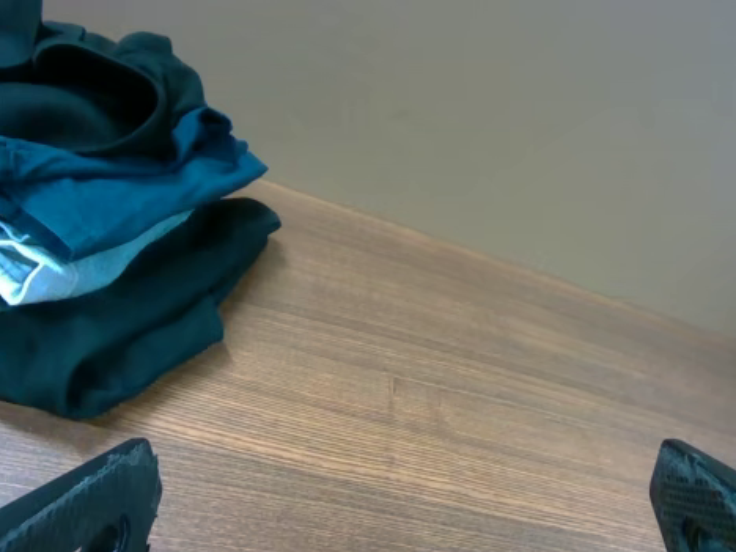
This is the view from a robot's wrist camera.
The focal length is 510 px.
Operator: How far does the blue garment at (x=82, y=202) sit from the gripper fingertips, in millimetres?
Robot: 247
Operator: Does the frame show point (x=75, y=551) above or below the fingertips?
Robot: below
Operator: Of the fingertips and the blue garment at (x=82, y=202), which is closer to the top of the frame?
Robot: the blue garment at (x=82, y=202)
